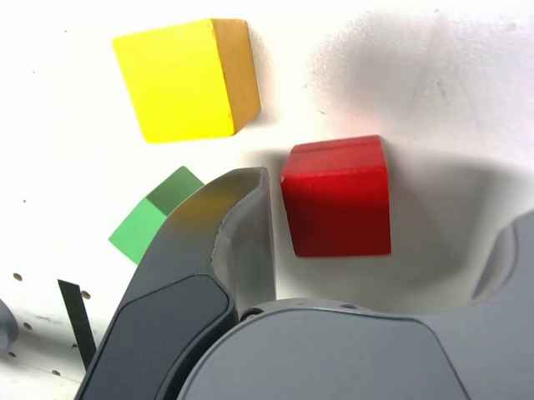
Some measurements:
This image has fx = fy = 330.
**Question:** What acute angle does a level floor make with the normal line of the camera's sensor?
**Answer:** approximately 59 degrees

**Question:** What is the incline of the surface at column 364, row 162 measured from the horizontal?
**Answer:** approximately 89 degrees

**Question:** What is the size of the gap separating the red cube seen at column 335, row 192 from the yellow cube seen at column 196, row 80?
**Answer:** approximately 22 millimetres

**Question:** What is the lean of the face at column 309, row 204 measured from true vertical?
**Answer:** approximately 86 degrees

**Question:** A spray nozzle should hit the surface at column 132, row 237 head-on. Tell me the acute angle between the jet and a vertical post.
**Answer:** approximately 1 degree

